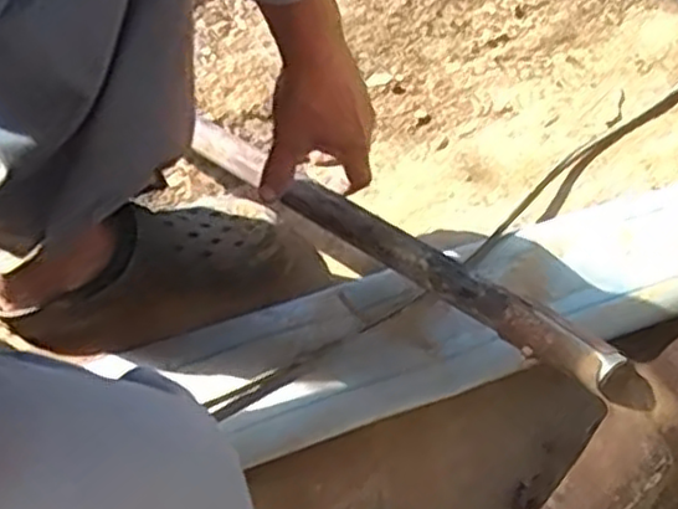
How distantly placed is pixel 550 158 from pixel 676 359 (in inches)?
13.64

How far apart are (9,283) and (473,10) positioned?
1.976 ft

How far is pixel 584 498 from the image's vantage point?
19.34 inches

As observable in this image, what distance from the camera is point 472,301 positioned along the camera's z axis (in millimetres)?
609

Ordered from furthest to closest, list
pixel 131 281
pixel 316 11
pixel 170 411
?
pixel 131 281
pixel 316 11
pixel 170 411

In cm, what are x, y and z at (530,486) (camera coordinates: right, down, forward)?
(15.9, 19.3, 64.4)

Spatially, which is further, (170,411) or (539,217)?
(539,217)

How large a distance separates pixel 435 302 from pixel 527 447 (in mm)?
152

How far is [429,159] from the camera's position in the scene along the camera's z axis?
87.1 cm

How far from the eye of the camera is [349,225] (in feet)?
2.294

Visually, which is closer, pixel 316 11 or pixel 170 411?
pixel 170 411

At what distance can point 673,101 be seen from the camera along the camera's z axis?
877 mm

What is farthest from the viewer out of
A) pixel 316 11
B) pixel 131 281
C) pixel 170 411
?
pixel 131 281

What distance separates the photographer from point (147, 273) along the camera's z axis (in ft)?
2.588

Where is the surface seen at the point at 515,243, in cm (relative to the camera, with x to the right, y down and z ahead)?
(16.6, -1.0, 74.8)

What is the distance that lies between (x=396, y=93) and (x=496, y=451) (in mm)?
441

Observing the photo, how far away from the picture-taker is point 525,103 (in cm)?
91.8

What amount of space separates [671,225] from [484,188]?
0.192 meters

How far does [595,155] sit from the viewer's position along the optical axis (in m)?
0.832

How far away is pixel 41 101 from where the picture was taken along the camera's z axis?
25.15 inches

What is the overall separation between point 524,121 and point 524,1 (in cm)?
20.7

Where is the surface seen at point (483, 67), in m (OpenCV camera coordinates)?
(0.172, -0.215, 0.960)
